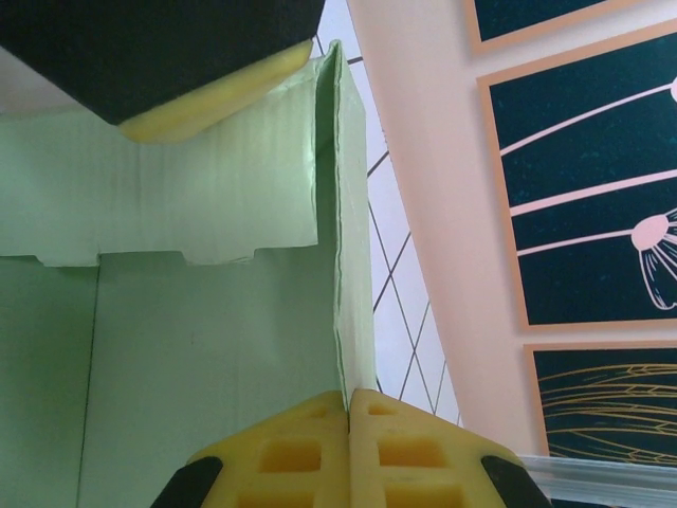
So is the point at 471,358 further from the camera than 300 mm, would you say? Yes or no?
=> yes
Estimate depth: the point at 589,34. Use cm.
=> 38.5
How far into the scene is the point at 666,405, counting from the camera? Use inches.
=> 21.2
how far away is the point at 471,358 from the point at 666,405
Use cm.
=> 24.9
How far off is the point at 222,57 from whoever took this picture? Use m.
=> 0.061
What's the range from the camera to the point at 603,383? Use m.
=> 0.554
